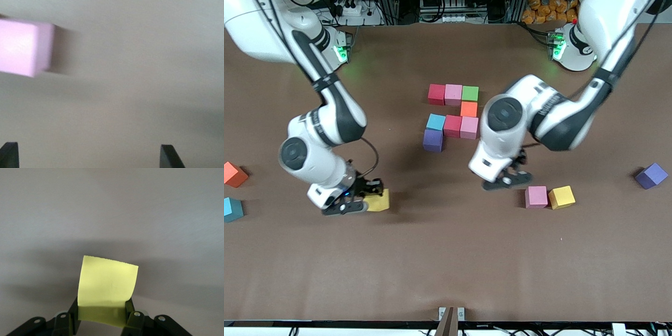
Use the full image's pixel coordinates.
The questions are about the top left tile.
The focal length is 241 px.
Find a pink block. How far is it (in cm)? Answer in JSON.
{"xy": [19, 46], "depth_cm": 29.0}
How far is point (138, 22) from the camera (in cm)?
32.5
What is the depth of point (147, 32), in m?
0.33
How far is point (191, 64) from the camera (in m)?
0.33
